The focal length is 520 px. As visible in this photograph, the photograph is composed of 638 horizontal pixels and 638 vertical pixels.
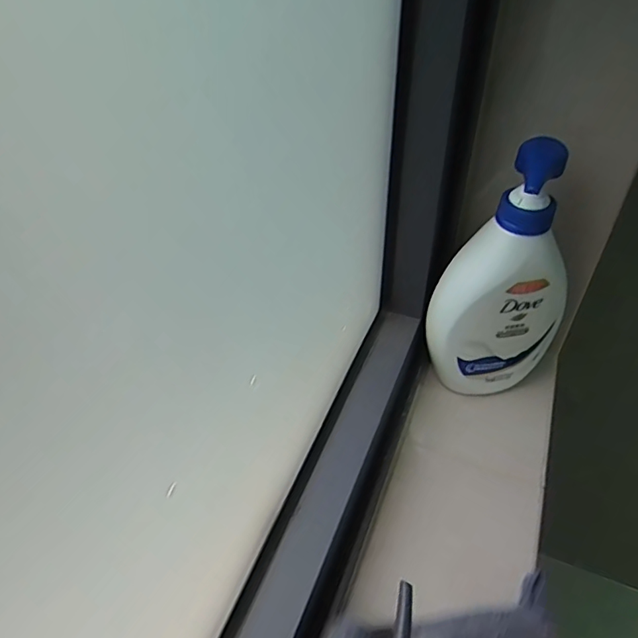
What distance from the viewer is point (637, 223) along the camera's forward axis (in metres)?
0.368

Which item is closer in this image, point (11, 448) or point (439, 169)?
point (439, 169)

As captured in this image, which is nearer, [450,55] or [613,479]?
[450,55]

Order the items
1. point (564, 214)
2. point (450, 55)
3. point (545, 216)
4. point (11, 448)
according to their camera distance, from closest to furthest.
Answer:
point (450, 55)
point (545, 216)
point (564, 214)
point (11, 448)

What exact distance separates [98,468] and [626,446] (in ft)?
1.802

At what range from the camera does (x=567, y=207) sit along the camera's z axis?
1.251 ft

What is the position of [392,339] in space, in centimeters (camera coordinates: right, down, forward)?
(6.1, 1.7, 42.9)

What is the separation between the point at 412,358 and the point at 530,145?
0.624 ft

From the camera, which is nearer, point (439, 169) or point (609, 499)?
point (439, 169)

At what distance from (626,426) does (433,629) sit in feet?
1.079

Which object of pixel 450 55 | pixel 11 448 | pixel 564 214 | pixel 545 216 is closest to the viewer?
pixel 450 55

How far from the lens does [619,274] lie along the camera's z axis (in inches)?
17.19

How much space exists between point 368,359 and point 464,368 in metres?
0.076

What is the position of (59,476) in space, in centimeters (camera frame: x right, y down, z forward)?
(-27.5, 16.7, 55.0)

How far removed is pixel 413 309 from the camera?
42.8 cm

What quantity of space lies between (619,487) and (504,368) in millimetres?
257

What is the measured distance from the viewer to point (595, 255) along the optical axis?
42.3cm

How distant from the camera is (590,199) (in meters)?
0.364

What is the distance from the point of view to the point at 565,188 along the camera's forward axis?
360 millimetres

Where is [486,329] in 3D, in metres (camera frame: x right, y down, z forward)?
(0.123, 0.008, 0.383)

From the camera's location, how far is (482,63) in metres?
0.318

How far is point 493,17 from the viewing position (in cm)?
30.4

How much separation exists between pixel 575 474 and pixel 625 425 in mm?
82
